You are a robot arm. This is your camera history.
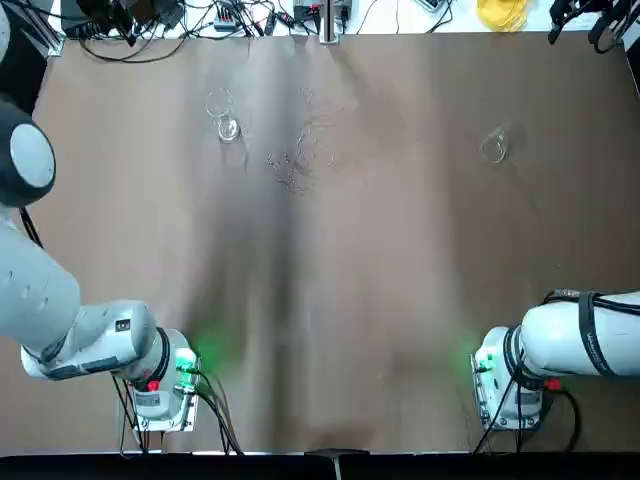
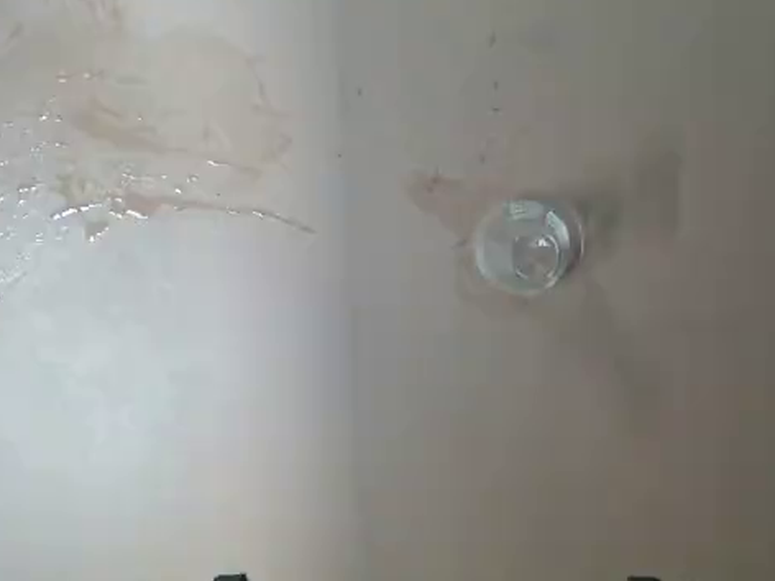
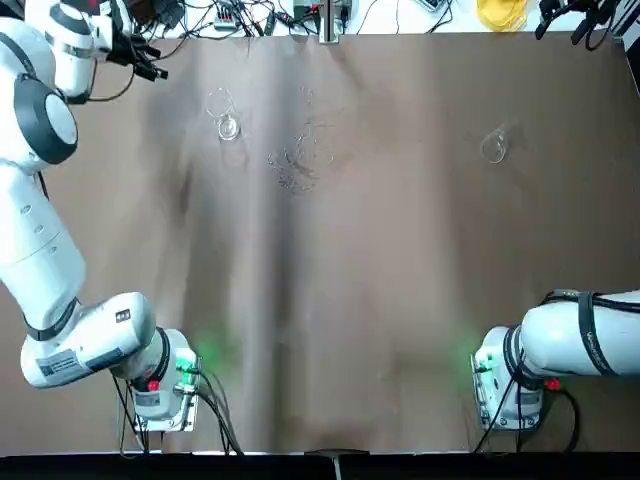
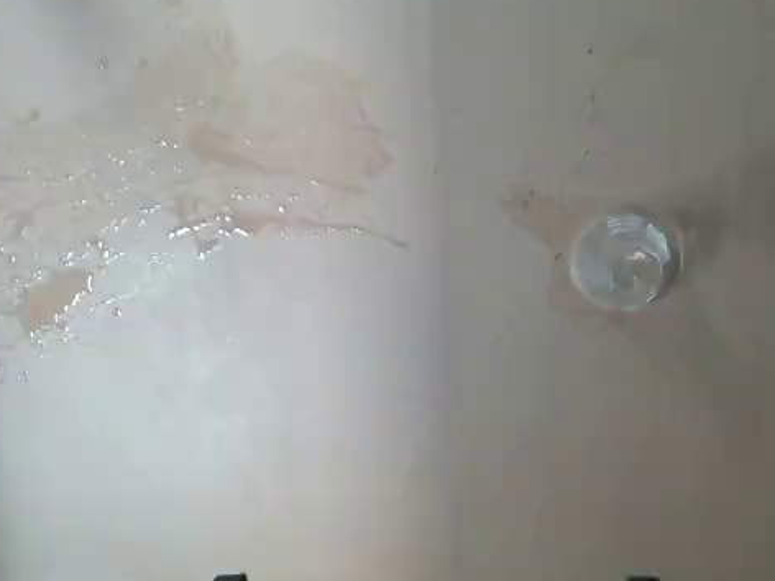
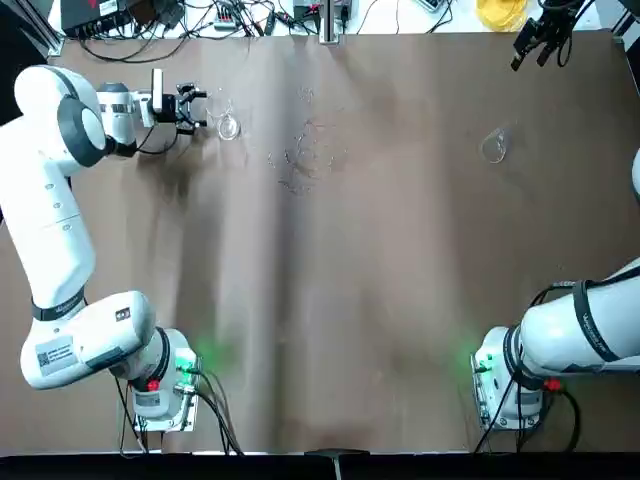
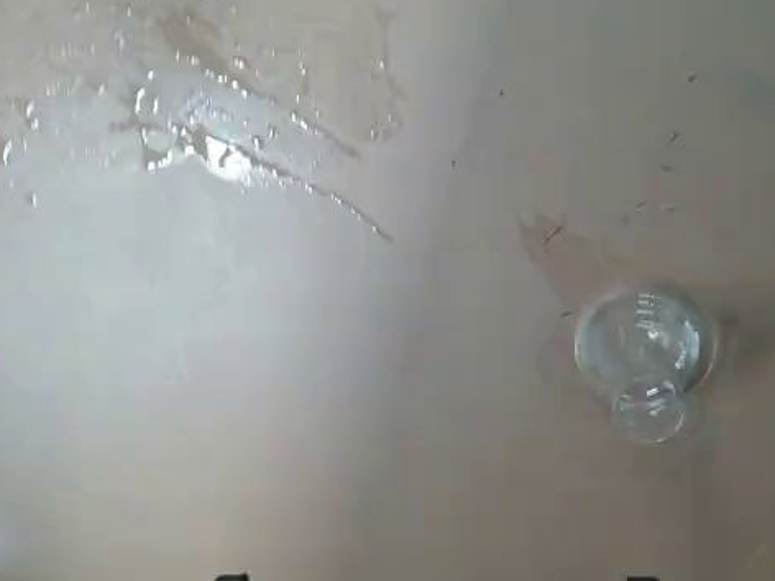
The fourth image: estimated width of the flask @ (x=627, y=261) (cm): 10
